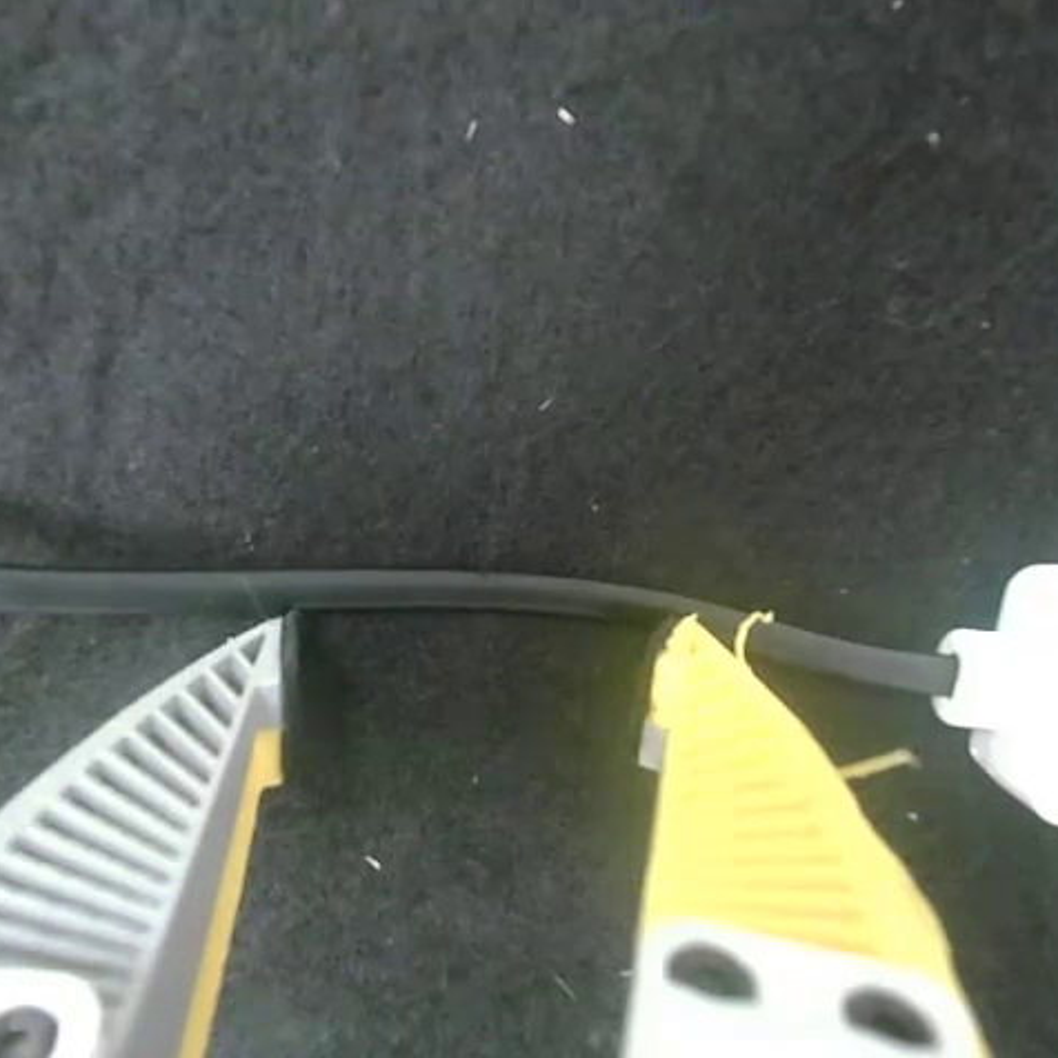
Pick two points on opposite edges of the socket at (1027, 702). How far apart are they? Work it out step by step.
Physical size: about 2.7 cm
Edge pixels: (1027, 567), (1027, 807)
Size in pixels = 807 - 567 = 240 px
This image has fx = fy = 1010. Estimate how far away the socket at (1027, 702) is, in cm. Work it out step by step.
Depth = focal length * physical size / size in pixels = 1010 * 2.7 / 240 = 11.4 cm
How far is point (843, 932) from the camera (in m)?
0.08
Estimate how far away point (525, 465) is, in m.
0.12
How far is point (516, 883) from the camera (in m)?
0.13
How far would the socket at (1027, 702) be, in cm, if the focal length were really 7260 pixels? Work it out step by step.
Depth = focal length * physical size / size in pixels = 7260 * 2.7 / 240 = 81.7 cm
